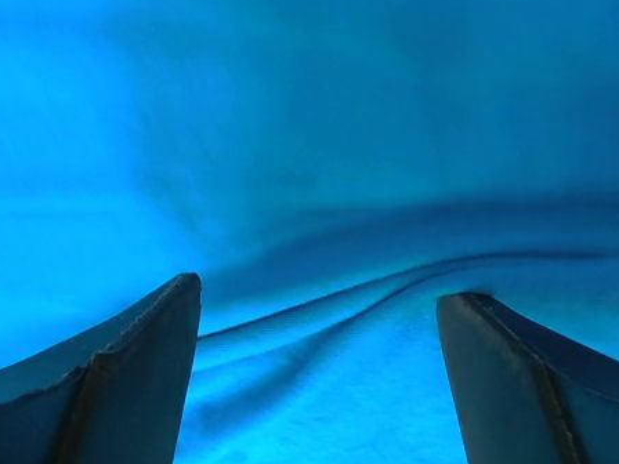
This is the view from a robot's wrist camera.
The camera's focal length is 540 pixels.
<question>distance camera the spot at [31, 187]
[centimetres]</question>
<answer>15.8 centimetres</answer>
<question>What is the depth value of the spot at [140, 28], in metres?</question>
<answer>0.126 metres</answer>
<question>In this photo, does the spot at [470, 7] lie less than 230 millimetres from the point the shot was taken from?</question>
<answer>yes</answer>
